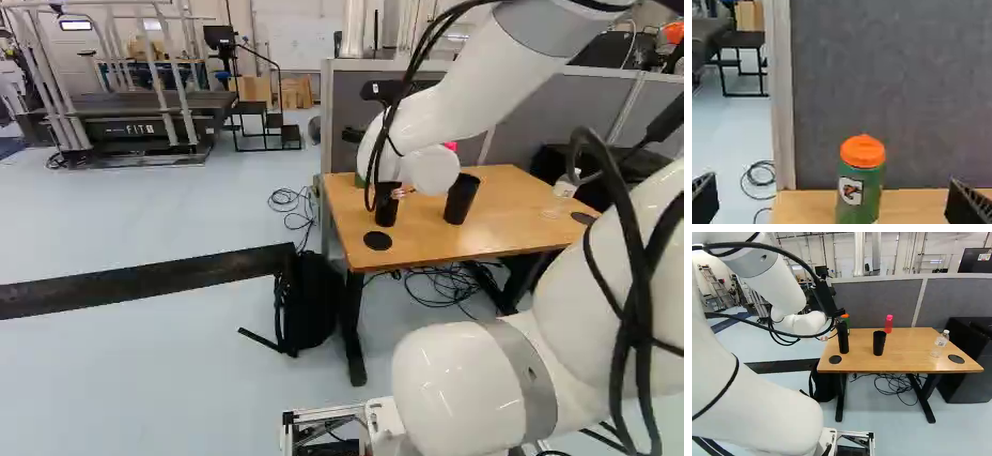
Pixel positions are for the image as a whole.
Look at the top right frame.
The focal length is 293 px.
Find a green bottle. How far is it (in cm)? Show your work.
Location: (857, 203)
Edges: (839, 192), (881, 195)
Apparent size = sqrt((881 - 839)^2 + (195 - 192)^2) = 42 px
Real size: about 6.7 cm
Depth = focal length * real size / apparent size = 293 * 6.7 / 42 = 46.7 cm
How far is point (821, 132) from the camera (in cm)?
61.1
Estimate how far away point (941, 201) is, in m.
0.635
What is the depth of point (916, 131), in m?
0.625
